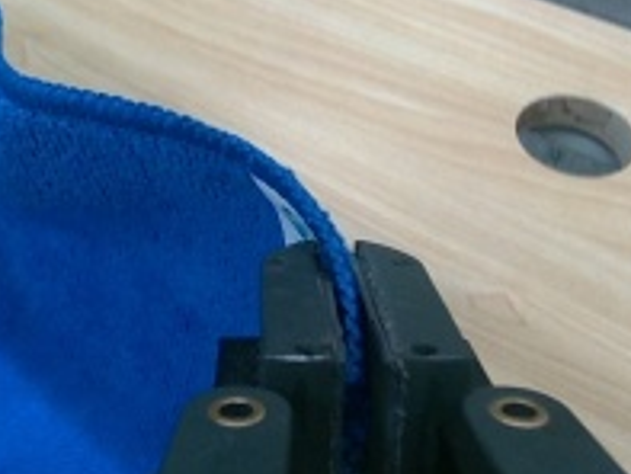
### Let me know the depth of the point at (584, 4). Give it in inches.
I'd estimate 54.1 in.

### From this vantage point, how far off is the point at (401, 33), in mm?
348 mm, roughly.

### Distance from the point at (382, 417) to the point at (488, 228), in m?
It's about 0.202 m.

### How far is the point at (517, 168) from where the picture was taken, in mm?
291 mm.

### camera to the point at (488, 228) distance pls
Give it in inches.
About 10.7 in from the camera.

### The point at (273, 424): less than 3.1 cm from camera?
nope

